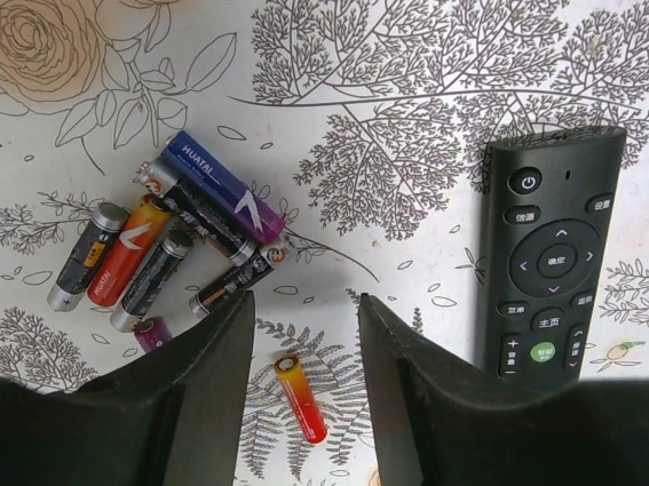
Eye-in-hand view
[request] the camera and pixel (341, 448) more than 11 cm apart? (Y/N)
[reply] Y
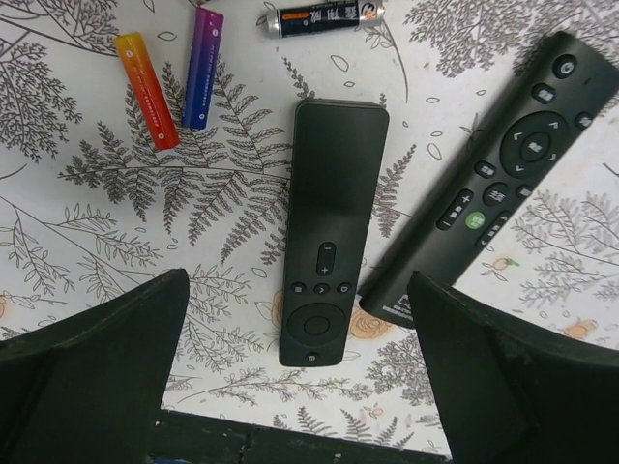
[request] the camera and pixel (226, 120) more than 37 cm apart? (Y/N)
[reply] N
